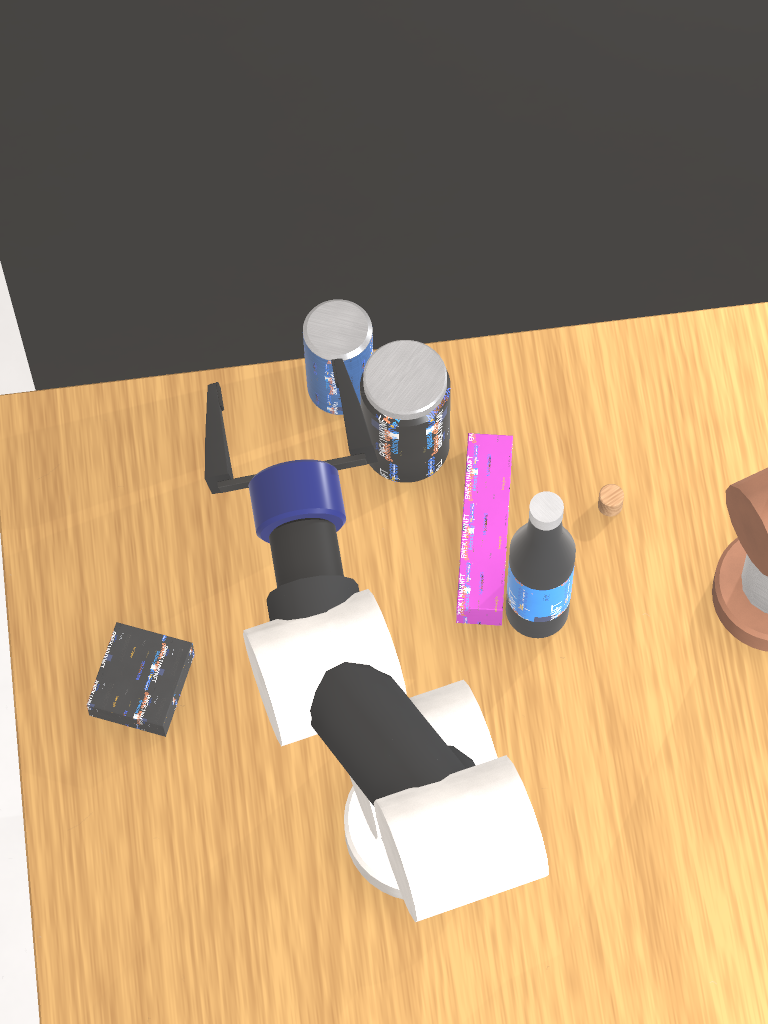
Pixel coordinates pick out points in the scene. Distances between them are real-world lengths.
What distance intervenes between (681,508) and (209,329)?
91.2 cm

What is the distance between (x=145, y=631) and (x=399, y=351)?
35.4 cm

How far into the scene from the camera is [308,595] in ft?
8.017

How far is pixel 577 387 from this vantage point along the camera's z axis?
279.4 cm

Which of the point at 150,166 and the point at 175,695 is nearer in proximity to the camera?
the point at 175,695

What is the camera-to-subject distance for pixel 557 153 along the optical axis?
3203mm

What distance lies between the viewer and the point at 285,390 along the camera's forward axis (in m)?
2.797

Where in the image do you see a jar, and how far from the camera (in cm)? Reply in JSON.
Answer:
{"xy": [407, 410], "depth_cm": 262.0}

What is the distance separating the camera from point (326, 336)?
2.683 metres

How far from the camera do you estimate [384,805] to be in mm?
2305

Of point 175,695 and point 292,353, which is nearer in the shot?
point 175,695

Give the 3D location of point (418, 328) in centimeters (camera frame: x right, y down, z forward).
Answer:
(4.3, -22.8, 353.6)

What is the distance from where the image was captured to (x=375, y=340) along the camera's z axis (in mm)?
3550

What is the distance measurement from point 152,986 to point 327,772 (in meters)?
0.255

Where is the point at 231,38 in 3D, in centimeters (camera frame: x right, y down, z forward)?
(-15.7, -48.6, 291.6)

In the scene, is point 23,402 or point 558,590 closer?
point 558,590

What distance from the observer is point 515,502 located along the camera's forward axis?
274.3cm

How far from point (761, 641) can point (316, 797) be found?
1.442 ft
